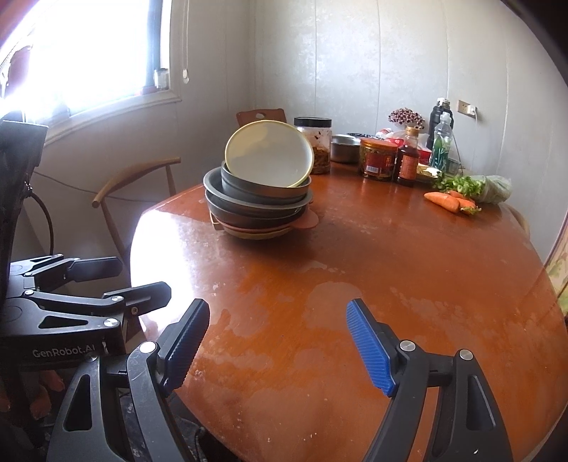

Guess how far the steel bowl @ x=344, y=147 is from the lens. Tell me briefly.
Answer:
The depth is 0.568 m.
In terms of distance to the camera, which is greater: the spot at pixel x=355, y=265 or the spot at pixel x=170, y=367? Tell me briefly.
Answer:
That would be the spot at pixel x=355, y=265.
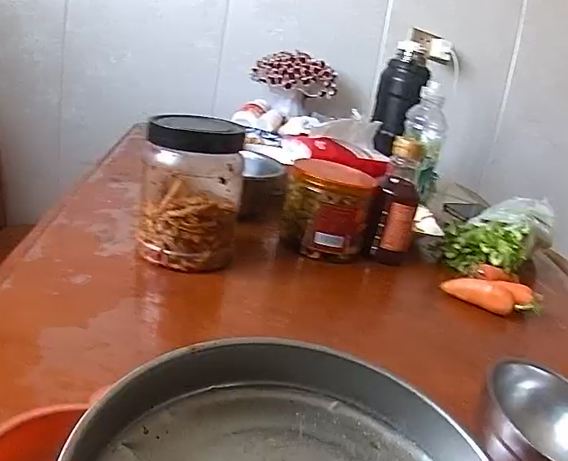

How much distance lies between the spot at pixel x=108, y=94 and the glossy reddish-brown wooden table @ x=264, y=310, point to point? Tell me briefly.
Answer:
About 0.985 m, straight-line.
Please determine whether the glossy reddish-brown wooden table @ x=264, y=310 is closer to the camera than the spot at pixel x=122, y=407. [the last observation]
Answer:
no
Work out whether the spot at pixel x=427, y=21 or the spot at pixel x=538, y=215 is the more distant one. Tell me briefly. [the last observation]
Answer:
the spot at pixel x=427, y=21
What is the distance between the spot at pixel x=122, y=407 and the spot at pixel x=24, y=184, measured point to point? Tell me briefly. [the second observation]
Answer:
Estimated: 1.323 m.
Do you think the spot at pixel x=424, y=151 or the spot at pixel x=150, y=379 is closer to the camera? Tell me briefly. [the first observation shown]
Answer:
The spot at pixel x=150, y=379, I think.
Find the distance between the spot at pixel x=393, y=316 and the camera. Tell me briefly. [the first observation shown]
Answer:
Close to 0.185 m.
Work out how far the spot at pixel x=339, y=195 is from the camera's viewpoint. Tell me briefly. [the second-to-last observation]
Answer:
That's 0.413 m.
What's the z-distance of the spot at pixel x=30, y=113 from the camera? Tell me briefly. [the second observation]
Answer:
Roughly 1.190 m from the viewpoint.
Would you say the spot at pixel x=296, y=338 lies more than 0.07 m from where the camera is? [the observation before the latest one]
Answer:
yes
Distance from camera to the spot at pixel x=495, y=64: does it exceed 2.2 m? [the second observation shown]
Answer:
no
